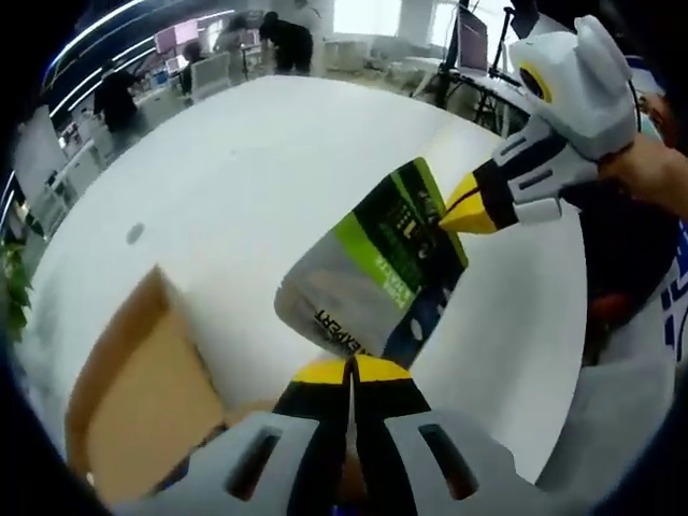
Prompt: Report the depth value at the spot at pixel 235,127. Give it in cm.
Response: Looks like 38.1 cm.

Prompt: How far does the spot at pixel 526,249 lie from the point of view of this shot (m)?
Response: It's roughly 0.232 m from the lens.

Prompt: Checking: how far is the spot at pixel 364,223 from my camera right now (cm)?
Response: Roughly 13.9 cm from the viewpoint.

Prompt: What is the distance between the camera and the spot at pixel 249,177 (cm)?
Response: It's roughly 28.0 cm from the lens.

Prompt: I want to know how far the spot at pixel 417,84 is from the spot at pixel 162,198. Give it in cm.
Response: Just about 232.8 cm.

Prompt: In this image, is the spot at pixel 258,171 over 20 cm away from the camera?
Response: Yes.

